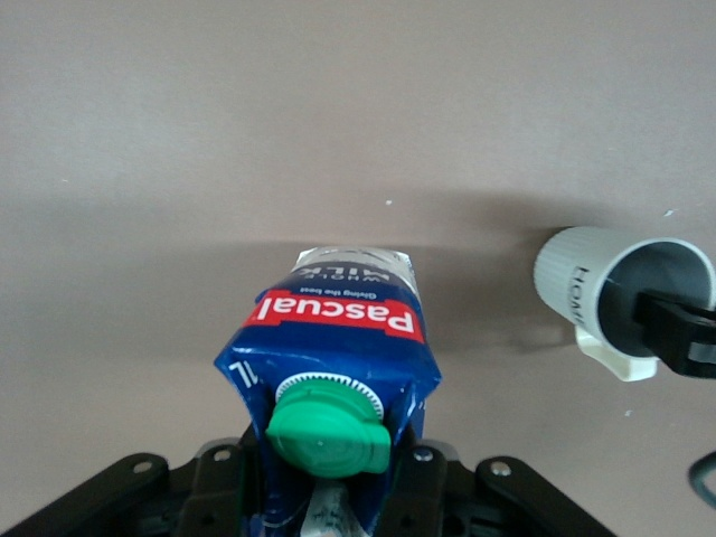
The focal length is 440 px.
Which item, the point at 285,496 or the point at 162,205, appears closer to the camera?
the point at 285,496

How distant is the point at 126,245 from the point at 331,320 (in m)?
0.29

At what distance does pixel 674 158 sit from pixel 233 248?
0.37m

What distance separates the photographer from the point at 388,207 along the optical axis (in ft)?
1.16

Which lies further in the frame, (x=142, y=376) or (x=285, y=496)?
(x=142, y=376)

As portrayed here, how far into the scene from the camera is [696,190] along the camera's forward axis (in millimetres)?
358

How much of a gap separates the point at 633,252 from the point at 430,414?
213mm

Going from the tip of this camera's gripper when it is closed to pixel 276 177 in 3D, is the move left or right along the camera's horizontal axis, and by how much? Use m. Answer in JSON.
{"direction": "left", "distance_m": 0.057}

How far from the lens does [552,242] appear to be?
35.2 cm

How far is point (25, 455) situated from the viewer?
1.279ft

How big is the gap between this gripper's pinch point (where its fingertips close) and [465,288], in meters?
0.23

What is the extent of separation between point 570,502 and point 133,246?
355mm

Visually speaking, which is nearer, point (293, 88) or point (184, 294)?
point (293, 88)

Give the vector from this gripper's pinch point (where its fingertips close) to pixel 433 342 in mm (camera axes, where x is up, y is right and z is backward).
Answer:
(1, 73, -215)

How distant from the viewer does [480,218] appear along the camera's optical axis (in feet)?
1.17

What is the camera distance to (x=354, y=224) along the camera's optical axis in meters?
0.36

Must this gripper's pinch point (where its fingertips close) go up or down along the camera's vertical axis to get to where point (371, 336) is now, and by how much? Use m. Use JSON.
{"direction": "up", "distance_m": 0.043}

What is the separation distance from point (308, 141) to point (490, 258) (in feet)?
0.58

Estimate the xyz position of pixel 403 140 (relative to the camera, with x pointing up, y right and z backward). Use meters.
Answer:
(0.105, 0.033, -0.343)

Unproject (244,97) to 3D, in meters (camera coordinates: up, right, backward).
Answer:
(0.135, -0.090, -0.333)

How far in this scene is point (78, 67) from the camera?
1.064 ft

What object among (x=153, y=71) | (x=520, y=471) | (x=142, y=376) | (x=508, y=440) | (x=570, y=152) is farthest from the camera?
(x=508, y=440)

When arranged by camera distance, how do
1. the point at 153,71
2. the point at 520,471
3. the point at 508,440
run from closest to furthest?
1. the point at 520,471
2. the point at 153,71
3. the point at 508,440

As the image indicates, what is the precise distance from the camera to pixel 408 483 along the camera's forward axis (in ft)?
0.34

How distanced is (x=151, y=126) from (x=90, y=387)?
232 mm

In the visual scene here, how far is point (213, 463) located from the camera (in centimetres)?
11.4

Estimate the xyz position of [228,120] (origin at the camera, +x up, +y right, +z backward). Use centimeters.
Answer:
(11.9, -10.3, -33.6)
